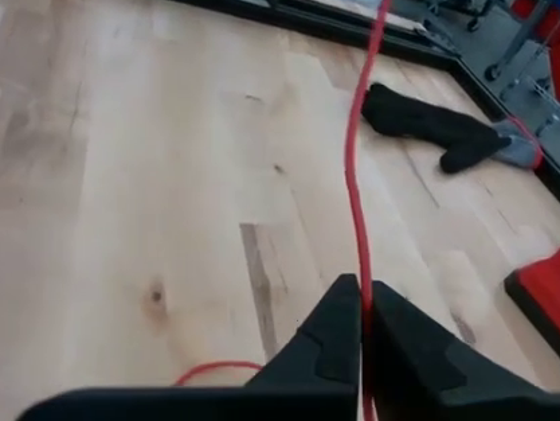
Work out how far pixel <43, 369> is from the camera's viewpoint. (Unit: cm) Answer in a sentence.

The distance between the lens and pixel <43, 369> is 18.7cm.

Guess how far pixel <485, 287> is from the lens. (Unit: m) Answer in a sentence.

The camera is separated from pixel <485, 287> by 0.304m.

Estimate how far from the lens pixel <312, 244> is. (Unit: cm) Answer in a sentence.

The range from the camera to pixel <312, 244> is 28.4cm.

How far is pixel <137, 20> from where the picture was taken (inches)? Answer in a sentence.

From where the picture was taken, pixel <137, 20> is about 16.8in away.

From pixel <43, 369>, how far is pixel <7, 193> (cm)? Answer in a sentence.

Pixel <43, 369> and pixel <7, 193> sit about 10.6cm from each other.

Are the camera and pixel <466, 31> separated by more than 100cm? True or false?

true

